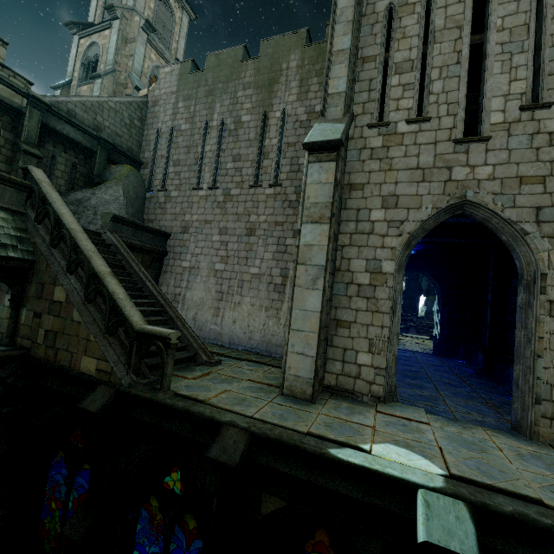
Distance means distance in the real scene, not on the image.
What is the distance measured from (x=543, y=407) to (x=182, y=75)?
19.6 meters

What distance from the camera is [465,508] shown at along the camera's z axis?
354cm

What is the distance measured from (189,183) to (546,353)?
14426mm

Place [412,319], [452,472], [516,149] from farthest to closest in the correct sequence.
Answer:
[412,319], [516,149], [452,472]

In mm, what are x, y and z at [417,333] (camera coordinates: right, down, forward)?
(16583, 6684, 32656)

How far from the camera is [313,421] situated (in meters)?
5.28

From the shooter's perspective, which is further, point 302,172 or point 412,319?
point 412,319

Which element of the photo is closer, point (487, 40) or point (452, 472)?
point (452, 472)

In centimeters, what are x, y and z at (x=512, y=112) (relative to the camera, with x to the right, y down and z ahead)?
(540, -377, 636)

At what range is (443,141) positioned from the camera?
682cm

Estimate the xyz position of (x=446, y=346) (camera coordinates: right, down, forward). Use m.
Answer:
(9.63, 3.96, 15.76)

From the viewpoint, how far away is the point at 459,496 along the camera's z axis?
3.62 metres

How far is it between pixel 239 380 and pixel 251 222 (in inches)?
278

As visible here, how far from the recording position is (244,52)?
1380 centimetres

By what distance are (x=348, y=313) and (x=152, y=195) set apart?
496 inches

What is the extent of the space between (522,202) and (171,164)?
47.5 ft

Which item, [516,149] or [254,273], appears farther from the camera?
[254,273]

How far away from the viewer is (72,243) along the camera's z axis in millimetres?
7340

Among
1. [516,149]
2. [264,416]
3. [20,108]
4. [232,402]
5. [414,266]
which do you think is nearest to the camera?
[264,416]

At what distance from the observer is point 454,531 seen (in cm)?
337

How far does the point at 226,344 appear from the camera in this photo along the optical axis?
1131cm

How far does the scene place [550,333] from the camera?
5.68m

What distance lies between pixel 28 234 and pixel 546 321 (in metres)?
13.0
